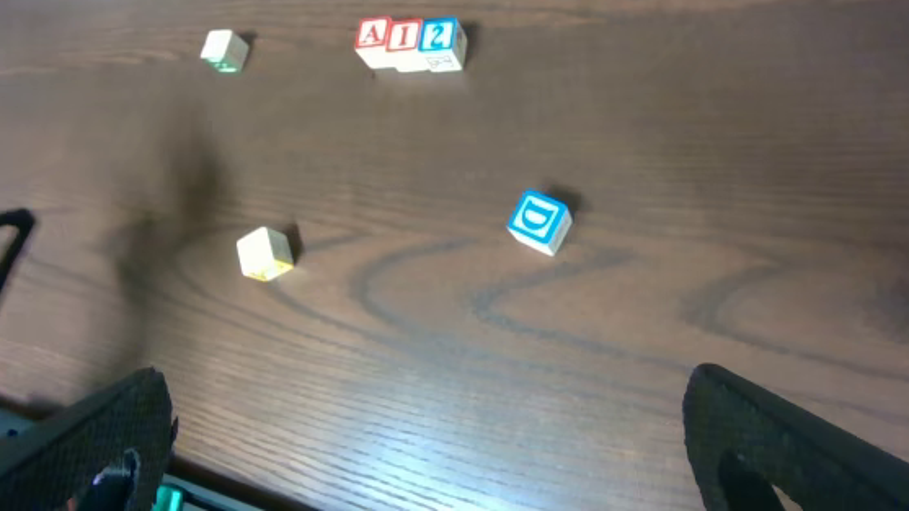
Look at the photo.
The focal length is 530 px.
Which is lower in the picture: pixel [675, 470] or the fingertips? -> pixel [675, 470]
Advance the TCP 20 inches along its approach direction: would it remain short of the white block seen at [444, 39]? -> no
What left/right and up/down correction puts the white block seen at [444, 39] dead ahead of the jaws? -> right by 0.7 inches / up by 0.9 inches
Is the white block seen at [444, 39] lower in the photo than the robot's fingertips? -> no
